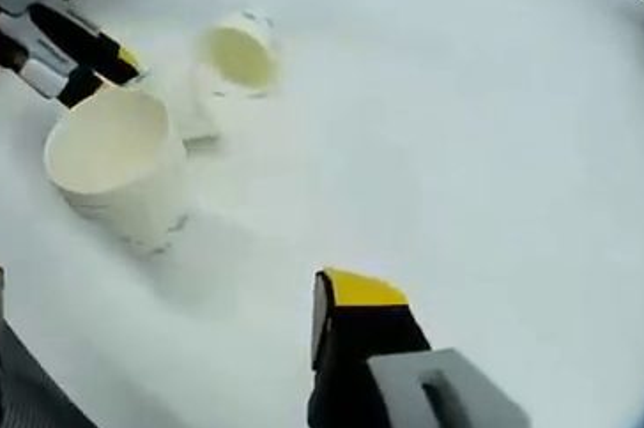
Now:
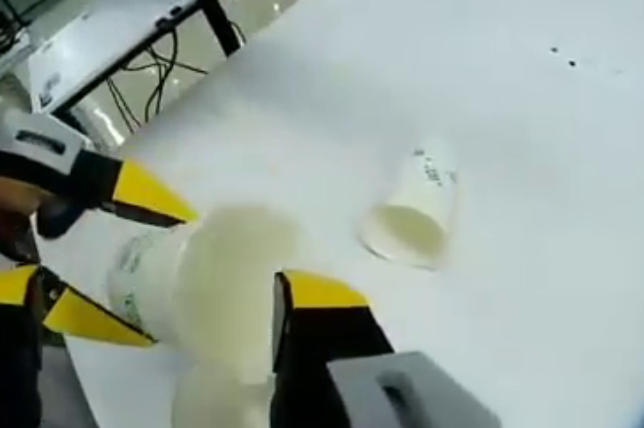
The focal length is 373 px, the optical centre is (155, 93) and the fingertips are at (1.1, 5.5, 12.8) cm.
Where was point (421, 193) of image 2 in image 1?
[240, 24]
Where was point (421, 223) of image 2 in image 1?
[245, 45]
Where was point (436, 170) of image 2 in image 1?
[253, 15]
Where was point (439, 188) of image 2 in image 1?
[256, 24]
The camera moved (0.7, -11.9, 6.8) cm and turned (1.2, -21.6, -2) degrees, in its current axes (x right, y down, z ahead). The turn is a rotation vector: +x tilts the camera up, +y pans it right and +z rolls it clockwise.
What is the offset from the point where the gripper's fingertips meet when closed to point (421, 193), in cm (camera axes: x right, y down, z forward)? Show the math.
In image 1: (240, 24)
Lens distortion: too large to triangulate
Depth by eye: about 20.1 cm
Right of the camera: about 18.3 cm
Down from the camera: about 6.9 cm
Offset = (right, down, depth) - fingertips = (18.3, 6.9, 20.1) - (1.1, 5.5, 12.8) = (17.2, 1.4, 7.3) cm
Between the fingers? no
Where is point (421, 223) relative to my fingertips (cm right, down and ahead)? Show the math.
In image 1: (245, 45)
Lens distortion: too large to triangulate
Depth by eye: about 19.4 cm
Right of the camera: about 18.1 cm
Down from the camera: about 8.9 cm
Offset = (right, down, depth) - fingertips = (18.1, 8.9, 19.4) - (1.1, 5.5, 12.8) = (17.0, 3.4, 6.6) cm
Between the fingers? no
